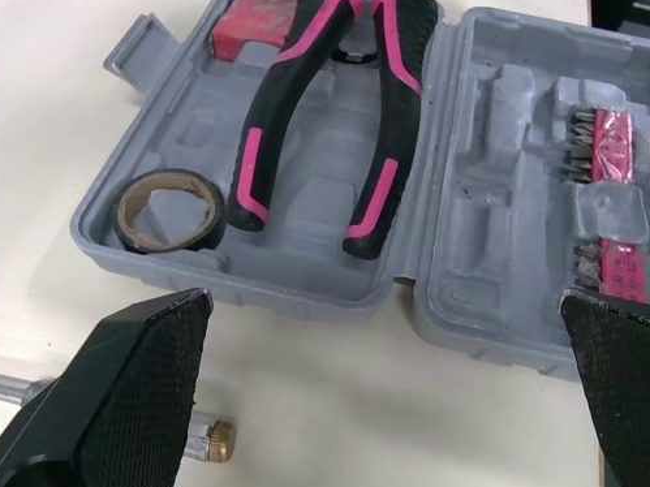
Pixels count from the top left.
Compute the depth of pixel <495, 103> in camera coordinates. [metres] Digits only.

0.241

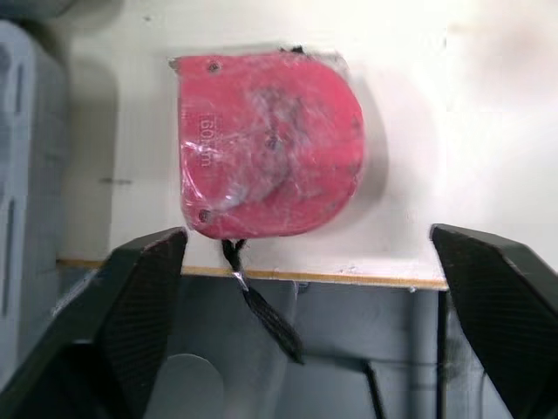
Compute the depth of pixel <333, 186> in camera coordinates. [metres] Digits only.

0.098

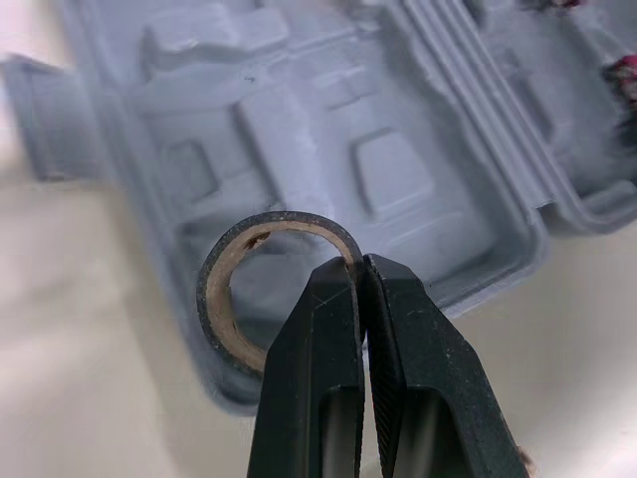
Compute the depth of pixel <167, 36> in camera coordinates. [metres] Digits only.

0.135

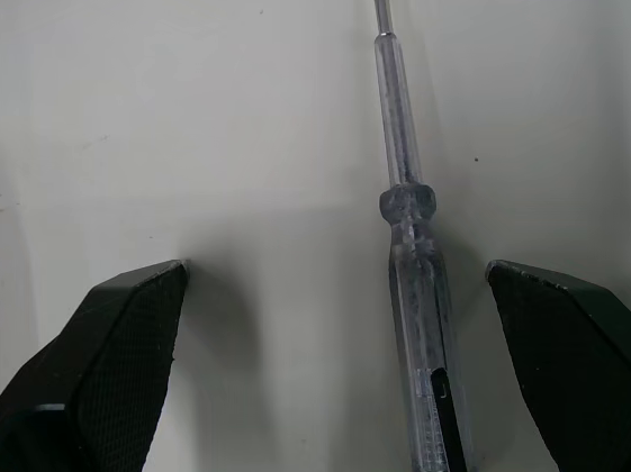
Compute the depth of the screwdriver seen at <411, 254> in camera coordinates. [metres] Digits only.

0.090

